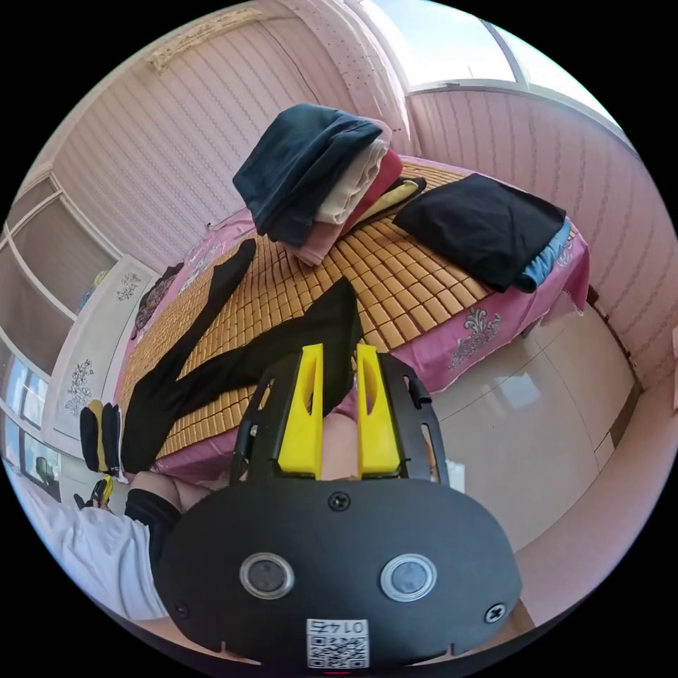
<question>How far back from the lens is the tan checked bamboo mat @ (x=395, y=282)?</question>
<answer>From the viewpoint of this photo, the tan checked bamboo mat @ (x=395, y=282) is 35.5cm away.</answer>
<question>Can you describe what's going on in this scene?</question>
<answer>A gripper is held over a bed in a room with pink walls, where clothes are being sorted or folded. A black garment with long legs is spread out on the bed, with folded clothes stacked further back. A person in a white top is partly visible at the lower left.</answer>
<question>I'm trying to figure out if the pink sheet @ (x=479, y=328) or the pants @ (x=232, y=354) is closer to the camera. Which?</question>
<answer>Checking the pink sheet @ (x=479, y=328) against the pants @ (x=232, y=354), the one with less depth is the pink sheet.</answer>
<question>From this vantage point, how far off is the surface at (x=510, y=388)?</question>
<answer>Judging by eye, the surface at (x=510, y=388) is 64.7cm from the camera.</answer>
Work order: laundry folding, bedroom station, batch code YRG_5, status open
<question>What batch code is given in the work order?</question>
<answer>The batch code in the work order is YRG_5.</answer>
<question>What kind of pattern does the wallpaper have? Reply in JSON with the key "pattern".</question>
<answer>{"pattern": "stripes"}</answer>
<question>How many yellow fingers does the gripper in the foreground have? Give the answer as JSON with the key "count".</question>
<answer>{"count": 2}</answer>
